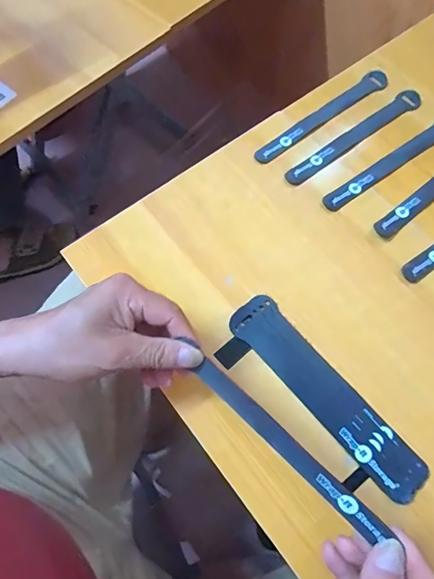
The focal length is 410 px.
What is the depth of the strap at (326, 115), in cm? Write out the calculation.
Opposite edges: (254, 159), (385, 74)
Real size ≈ 18.1 cm
Apparent size = √((385 − 254)² + (159 − 74)²) = 156 px
Depth = focal length × real size / apparent size = 410 × 18.1 / 156 = 47.6 cm
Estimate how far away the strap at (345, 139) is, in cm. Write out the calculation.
Opposite edges: (286, 180), (418, 94)
Real size ≈ 17.8 cm
Apparent size = √((418 − 286)² + (180 − 94)²) = 158 px
Depth = focal length × real size / apparent size = 410 × 17.8 / 158 = 46.2 cm
